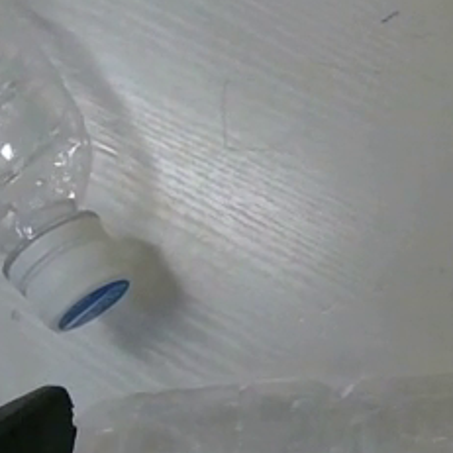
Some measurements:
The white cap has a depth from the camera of 21.8 cm.
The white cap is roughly 2.8 cm across.
